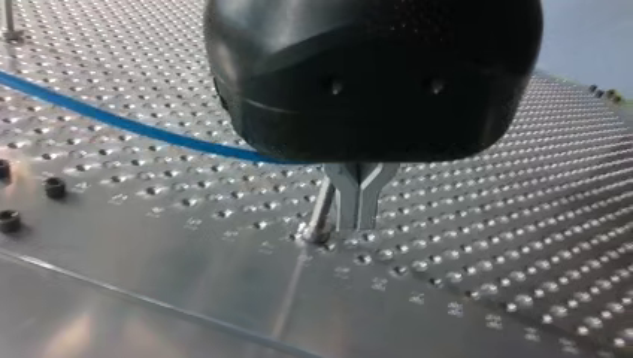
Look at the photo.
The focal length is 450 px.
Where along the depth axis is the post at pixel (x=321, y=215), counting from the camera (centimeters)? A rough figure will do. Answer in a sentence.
Along the camera's viewing axis, the post at pixel (x=321, y=215) is 24 cm out.
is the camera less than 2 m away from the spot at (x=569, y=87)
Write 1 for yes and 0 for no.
1
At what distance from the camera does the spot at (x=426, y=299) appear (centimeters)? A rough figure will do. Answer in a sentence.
Along the camera's viewing axis, the spot at (x=426, y=299) is 23 cm out.
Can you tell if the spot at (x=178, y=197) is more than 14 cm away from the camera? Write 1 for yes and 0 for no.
1
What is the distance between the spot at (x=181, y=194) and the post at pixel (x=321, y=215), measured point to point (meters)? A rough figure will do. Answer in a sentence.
The post at pixel (x=321, y=215) lies at a distance from the spot at (x=181, y=194) of about 0.08 m.
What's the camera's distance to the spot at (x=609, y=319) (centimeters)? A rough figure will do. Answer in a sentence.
The depth of the spot at (x=609, y=319) is 25 cm.
